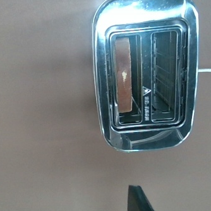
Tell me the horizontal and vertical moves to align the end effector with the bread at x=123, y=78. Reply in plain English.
Before approaching the bread at x=123, y=78, the arm must first move 78 mm to the right and 72 mm up.
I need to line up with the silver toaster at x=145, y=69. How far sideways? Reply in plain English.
Lining my fingers up with the silver toaster at x=145, y=69 takes a sideways move of 120 mm to the right.
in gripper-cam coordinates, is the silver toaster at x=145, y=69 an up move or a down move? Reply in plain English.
To face the silver toaster at x=145, y=69 head-on, the arm should shift in its camera frame up.
